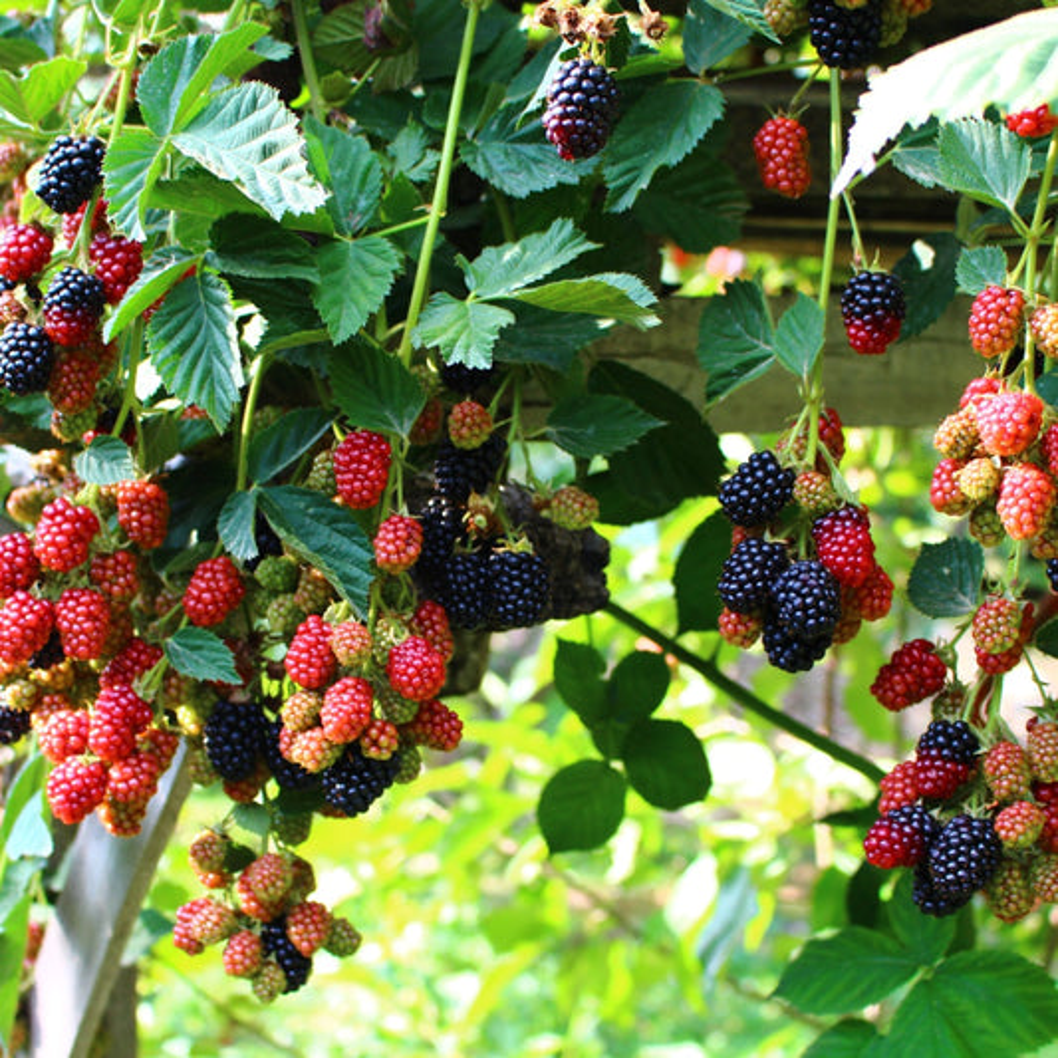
(1) Teleop here, how wide is the ripe black blackberry at column 580, row 108 so I can set the jaws? (Unit: cm)
Solution: 1.5 cm
(2) How far does the ripe black blackberry at column 580, row 108 extend at its longest? (Unit: cm)
Solution: 2.2 cm
(3) What's the distance between the green leaf at column 199, row 346 and the ripe black blackberry at column 580, row 108? (Unit: cm)
Solution: 9.9 cm
(4) How far does the camera sit from the green leaf at column 199, row 346? (Unit: cm)
Solution: 44.0 cm
(5) What's the depth of the ripe black blackberry at column 580, row 108 in this frame? (Unit: cm)
Solution: 42.7 cm
